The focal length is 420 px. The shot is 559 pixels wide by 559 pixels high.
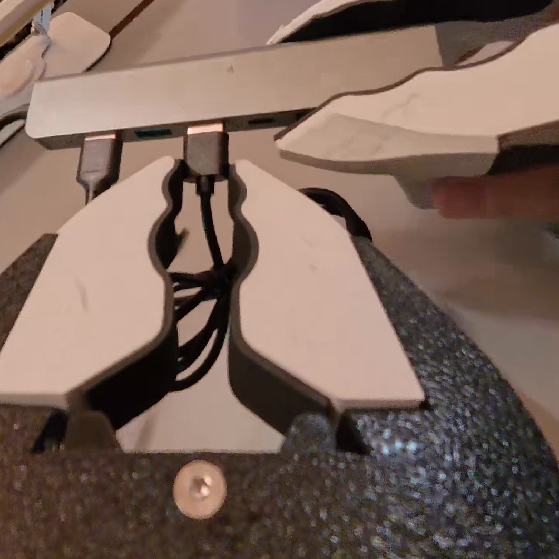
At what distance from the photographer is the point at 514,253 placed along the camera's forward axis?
21.2cm

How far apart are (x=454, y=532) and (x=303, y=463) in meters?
0.016

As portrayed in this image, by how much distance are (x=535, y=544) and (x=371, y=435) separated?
0.019 m

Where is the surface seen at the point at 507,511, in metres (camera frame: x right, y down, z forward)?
(0.025, 0.026, 0.063)

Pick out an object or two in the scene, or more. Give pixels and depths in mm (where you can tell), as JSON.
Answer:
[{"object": "black cable", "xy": [213, 239]}, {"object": "long grey hub", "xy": [190, 95], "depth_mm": 128}, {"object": "pale grey table", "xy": [518, 322], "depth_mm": 202}]

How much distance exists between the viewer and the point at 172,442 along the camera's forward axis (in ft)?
0.717

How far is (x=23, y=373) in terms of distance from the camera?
0.063 metres

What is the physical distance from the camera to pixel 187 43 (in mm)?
351

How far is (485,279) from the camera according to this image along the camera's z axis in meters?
0.211

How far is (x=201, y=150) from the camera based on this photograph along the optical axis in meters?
0.127

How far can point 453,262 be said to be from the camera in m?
0.217

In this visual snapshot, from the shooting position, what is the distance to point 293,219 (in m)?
0.100

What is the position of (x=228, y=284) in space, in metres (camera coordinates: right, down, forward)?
(-0.018, 0.000, 0.139)
